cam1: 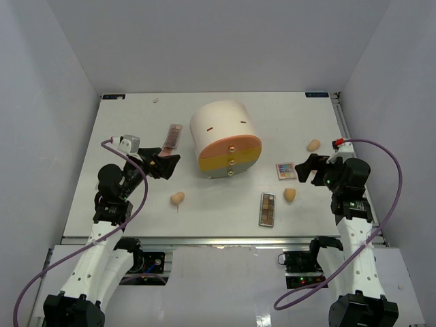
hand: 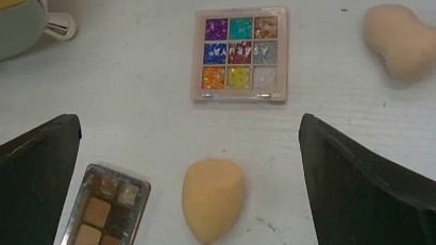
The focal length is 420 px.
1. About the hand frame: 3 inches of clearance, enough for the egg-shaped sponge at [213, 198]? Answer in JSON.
{"answer": true}
